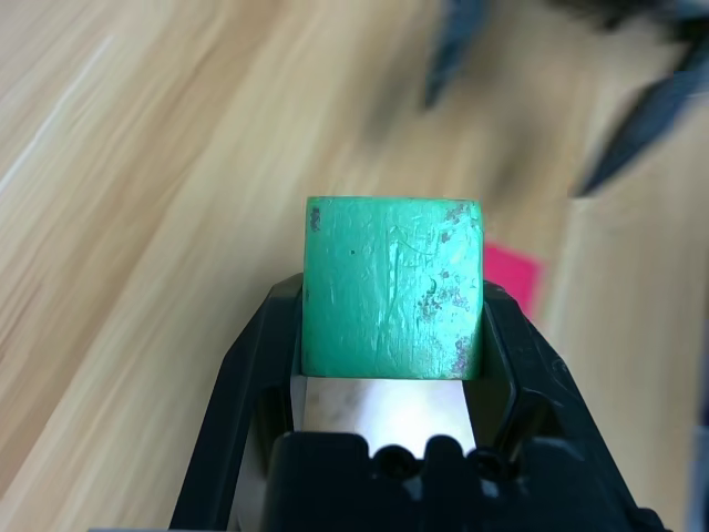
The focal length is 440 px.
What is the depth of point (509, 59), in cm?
28.5
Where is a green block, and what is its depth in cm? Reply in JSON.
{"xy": [392, 279], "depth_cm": 9.1}
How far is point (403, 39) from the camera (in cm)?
28.2
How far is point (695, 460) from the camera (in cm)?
21.9
